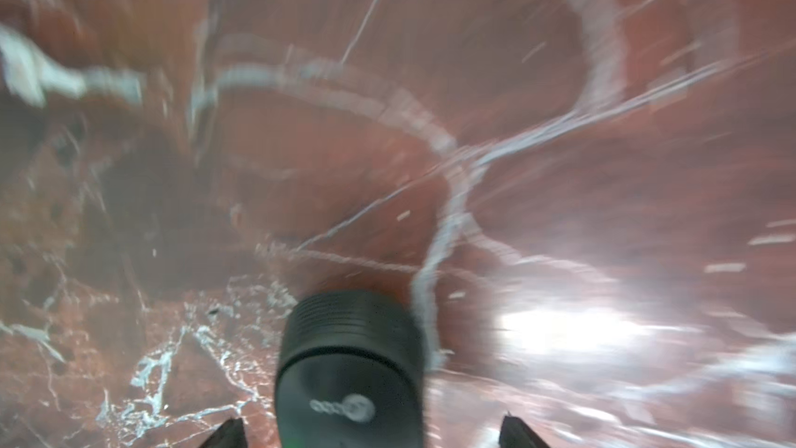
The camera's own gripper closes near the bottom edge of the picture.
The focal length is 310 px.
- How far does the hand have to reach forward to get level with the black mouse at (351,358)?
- 0.7 inches.
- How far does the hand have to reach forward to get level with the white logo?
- 0.4 inches.
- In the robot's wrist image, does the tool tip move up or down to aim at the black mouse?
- Up.
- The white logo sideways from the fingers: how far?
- 0.2 inches to the left.
